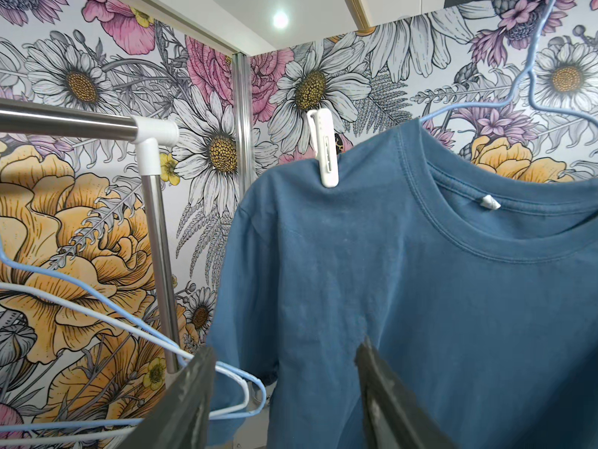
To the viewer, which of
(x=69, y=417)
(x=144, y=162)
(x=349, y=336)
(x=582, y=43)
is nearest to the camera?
(x=349, y=336)

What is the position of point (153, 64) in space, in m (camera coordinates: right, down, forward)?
(-0.294, -0.303, 0.489)

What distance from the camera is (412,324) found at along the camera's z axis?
0.754 feet

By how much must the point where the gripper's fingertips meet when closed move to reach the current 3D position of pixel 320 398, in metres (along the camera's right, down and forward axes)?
(0.022, 0.096, 0.132)

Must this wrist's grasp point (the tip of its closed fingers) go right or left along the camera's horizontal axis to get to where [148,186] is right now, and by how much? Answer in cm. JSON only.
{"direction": "left", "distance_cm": 16.3}

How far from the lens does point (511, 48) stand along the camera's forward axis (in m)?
0.48

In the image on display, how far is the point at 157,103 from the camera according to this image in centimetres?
50.3

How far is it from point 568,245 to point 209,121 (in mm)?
666

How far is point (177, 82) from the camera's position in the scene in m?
0.54

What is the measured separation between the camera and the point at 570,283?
0.699ft

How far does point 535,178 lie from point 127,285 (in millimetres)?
812

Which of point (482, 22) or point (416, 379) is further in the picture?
point (482, 22)

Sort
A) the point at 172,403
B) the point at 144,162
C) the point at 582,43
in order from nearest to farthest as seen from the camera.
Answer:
the point at 172,403
the point at 144,162
the point at 582,43

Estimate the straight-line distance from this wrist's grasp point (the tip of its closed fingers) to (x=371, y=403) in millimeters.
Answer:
31

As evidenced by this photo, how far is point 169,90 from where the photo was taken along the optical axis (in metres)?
0.53

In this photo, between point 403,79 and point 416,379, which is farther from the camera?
point 403,79

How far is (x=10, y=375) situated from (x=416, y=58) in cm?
86.2

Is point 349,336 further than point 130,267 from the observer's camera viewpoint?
No

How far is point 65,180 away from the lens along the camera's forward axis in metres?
0.38

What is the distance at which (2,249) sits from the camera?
1.047 ft

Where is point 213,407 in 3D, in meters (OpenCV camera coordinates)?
(-0.079, 0.157, 0.232)

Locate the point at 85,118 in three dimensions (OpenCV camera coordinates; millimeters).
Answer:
(-184, -85, 207)

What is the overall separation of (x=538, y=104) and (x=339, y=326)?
0.56m

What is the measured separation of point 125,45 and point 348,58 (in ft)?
1.53

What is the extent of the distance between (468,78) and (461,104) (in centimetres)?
6.5

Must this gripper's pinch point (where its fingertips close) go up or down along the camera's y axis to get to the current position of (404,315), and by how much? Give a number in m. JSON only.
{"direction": "down", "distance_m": 0.028}

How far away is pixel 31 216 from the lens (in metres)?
0.34
